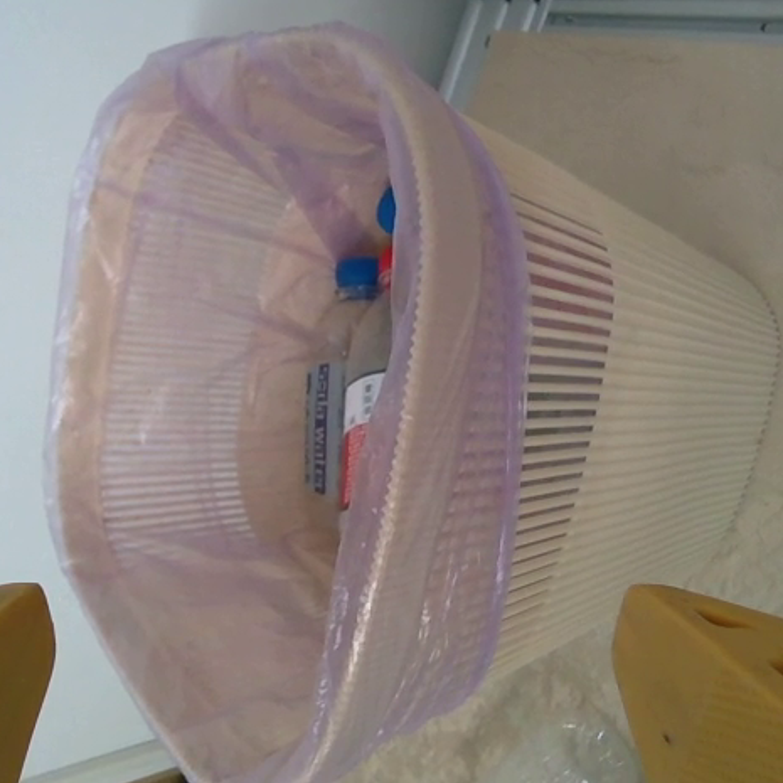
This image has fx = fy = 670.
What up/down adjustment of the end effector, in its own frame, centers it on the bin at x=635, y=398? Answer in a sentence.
It's 4.2 cm down.
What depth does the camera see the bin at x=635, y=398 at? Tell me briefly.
23.9 cm, roughly.
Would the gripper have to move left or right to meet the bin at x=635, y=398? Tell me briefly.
Right.
